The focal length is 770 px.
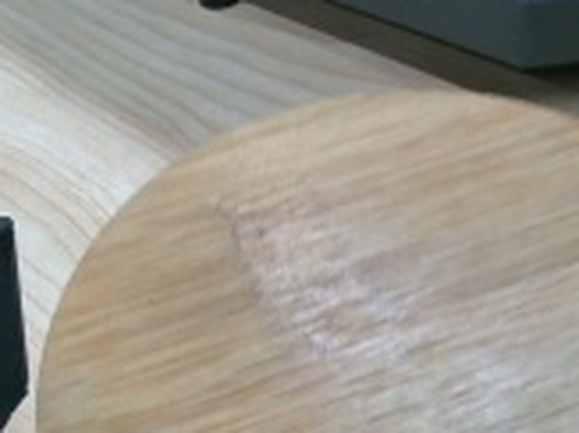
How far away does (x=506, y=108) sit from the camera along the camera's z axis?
8.9 centimetres

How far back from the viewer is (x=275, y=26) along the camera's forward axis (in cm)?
26.9

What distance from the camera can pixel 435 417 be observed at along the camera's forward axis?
6.6 centimetres

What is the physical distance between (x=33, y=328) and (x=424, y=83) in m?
0.13

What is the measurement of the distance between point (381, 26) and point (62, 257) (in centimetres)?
13.1

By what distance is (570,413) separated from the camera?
0.211 ft

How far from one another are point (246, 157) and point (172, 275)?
1.8cm

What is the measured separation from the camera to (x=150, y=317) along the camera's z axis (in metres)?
0.07

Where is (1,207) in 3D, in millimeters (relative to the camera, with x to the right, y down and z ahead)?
(-83, -3, 220)

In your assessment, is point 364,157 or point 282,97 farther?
point 282,97

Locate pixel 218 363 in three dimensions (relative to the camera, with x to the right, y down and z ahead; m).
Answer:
(-0.007, 0.014, 0.071)

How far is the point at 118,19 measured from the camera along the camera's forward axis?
287mm

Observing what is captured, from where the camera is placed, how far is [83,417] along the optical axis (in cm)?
6.8

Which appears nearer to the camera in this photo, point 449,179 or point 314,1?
point 449,179

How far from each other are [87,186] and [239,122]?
49mm

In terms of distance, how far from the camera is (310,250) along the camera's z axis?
7.9 centimetres

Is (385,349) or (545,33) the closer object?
(385,349)

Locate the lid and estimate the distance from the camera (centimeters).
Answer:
(435, 363), 6.9 centimeters
